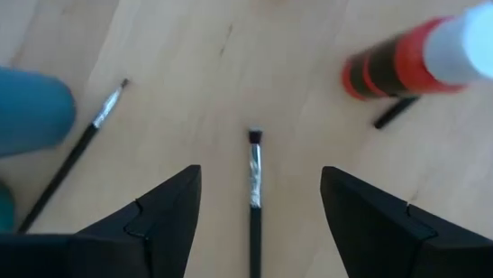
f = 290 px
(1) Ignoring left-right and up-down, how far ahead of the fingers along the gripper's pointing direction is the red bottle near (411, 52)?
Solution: I'd say 0.031 meters.
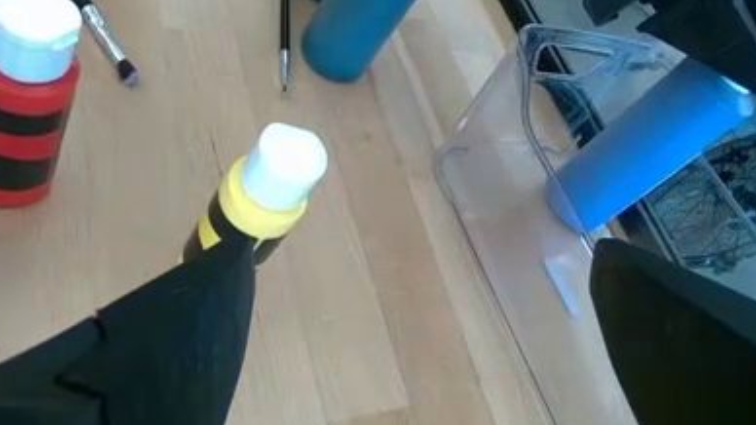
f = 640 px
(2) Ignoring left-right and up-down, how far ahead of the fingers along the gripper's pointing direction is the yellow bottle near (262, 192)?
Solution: I'd say 0.117 meters.
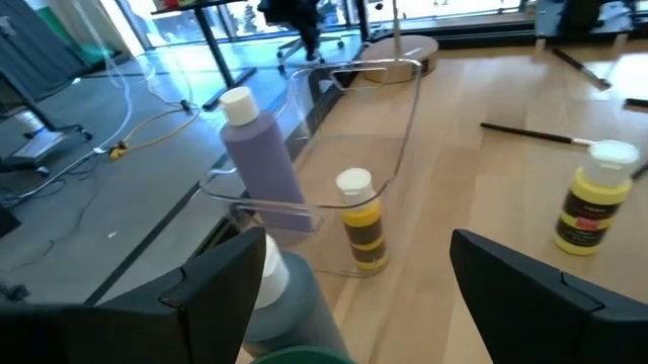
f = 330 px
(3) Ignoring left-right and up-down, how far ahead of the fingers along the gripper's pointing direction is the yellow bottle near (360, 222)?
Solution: I'd say 0.142 meters.
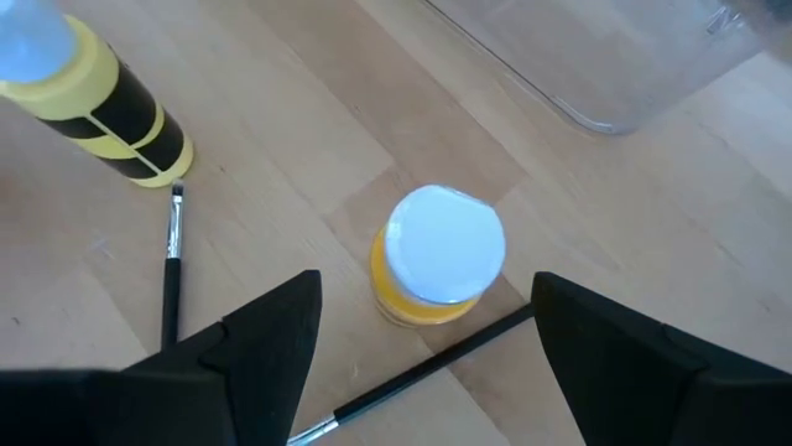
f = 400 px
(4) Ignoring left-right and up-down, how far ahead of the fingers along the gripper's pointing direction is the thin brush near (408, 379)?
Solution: I'd say 0.038 meters.
